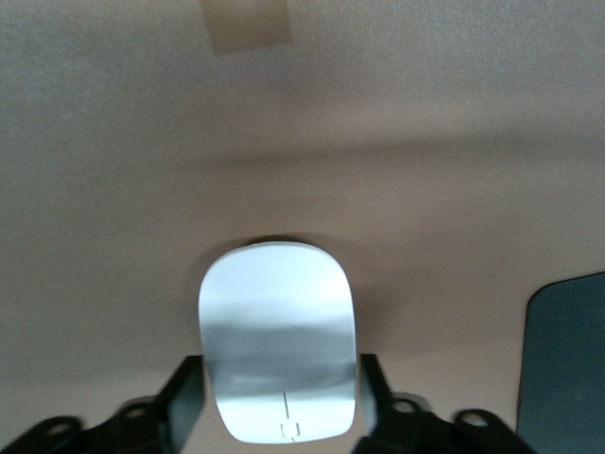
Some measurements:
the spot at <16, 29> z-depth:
0.104 m
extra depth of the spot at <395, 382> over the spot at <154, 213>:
0.047 m
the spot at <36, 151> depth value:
0.119 m
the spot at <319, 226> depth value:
0.137 m
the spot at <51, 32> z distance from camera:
0.104 m
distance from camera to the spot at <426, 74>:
0.115 m
